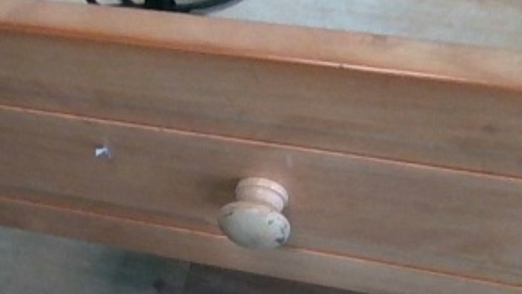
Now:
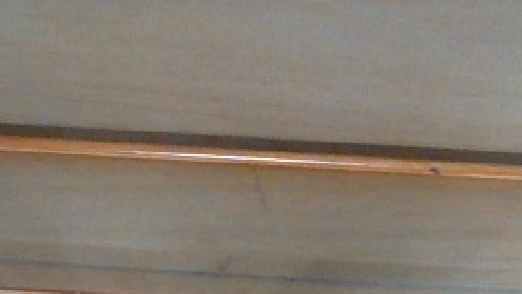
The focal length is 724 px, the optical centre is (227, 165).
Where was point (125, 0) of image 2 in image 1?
out of view
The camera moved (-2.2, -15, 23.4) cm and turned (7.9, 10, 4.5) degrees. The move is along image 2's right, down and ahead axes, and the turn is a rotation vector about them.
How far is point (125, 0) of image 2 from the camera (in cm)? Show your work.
Same point in image 1: out of view, so can't triangulate
Depth by eye ≈ 8.1 cm
